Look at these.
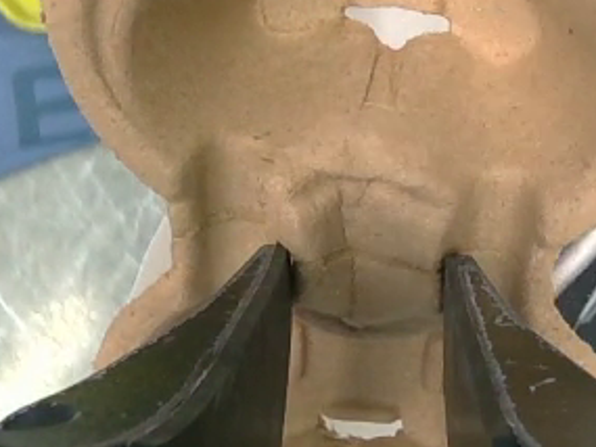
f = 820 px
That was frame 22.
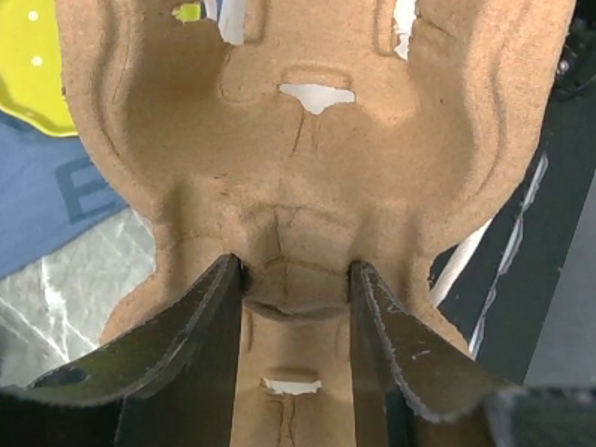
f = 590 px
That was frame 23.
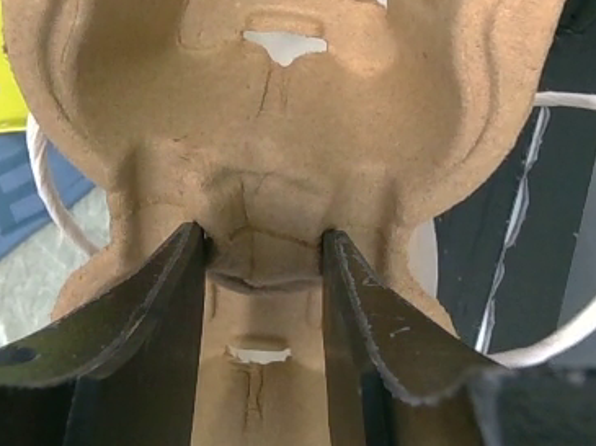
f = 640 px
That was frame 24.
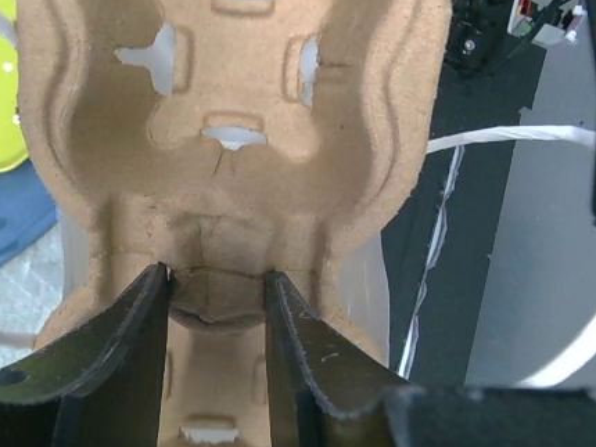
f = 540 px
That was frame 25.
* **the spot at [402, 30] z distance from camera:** 4.7 in
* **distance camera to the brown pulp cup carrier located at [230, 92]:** 6.2 in
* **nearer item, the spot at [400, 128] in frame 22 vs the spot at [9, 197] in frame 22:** the spot at [400, 128] in frame 22
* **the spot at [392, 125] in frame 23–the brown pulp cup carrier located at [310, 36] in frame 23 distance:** 1.3 in
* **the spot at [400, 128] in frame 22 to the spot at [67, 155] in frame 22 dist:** 16.3 in
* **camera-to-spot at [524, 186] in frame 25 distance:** 20.0 in
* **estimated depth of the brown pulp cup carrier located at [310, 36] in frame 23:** 6.1 in
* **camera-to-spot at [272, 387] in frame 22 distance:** 4.9 in
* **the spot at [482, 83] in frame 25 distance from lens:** 20.4 in
